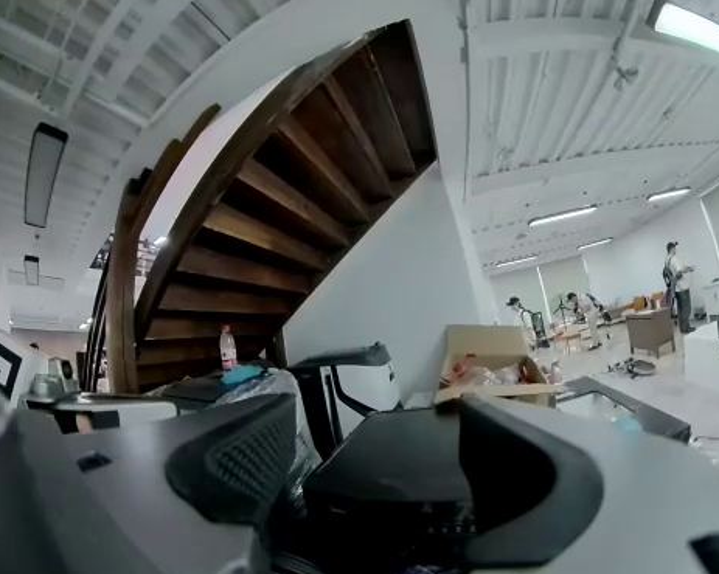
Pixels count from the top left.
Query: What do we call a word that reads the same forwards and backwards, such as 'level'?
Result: A palindrome
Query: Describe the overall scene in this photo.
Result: A wide-angle view shows a bright, white-walled room with a dark staircase rising on the left and a cluttered surface near the camera, including a bottle and a cardboard box. In the background on the right, several people wearing caps are standing or bending among furniture and scattered items. Long light fixtures hang from the white ceiling.
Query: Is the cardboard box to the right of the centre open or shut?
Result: Open
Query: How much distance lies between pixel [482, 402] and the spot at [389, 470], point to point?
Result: 57 centimeters.
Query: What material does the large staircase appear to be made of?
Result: Wood
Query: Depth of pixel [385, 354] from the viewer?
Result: 154 centimeters.
